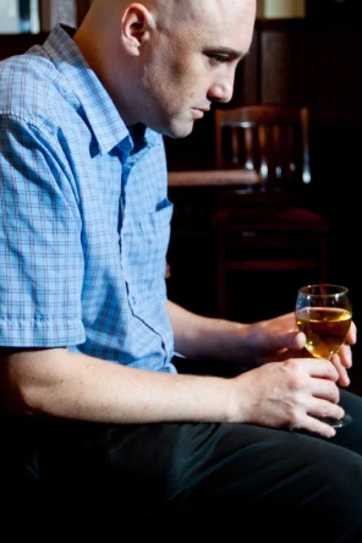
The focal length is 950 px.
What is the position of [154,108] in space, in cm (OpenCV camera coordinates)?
(-4, -24, 139)

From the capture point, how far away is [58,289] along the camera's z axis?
1.20 meters

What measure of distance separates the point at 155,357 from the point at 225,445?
0.23 metres

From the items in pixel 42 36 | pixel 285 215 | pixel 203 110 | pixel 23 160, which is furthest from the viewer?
pixel 42 36

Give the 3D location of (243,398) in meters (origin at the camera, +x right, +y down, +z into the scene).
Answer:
(0.09, 0.17, 1.31)

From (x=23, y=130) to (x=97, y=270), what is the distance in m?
0.23

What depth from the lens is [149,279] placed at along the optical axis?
150 cm

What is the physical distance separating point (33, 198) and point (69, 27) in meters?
0.36

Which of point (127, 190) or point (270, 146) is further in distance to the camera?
point (270, 146)

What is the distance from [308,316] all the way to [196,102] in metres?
0.38

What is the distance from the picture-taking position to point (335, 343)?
59.3 inches

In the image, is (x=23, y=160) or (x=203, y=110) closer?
(x=23, y=160)

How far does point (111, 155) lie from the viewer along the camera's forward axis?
4.59ft

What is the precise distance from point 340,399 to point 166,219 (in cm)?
41

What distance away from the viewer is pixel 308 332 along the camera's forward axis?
152 cm

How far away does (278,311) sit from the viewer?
468 cm

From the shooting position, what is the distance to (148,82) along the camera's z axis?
137cm

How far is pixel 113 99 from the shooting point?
141 cm

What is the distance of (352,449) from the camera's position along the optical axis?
156 centimetres

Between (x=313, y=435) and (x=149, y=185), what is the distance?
47cm

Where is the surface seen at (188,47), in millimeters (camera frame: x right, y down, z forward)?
(11, -318, 1342)

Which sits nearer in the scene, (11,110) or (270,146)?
(11,110)

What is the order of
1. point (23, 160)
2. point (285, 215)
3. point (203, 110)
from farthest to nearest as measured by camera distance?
point (285, 215)
point (203, 110)
point (23, 160)
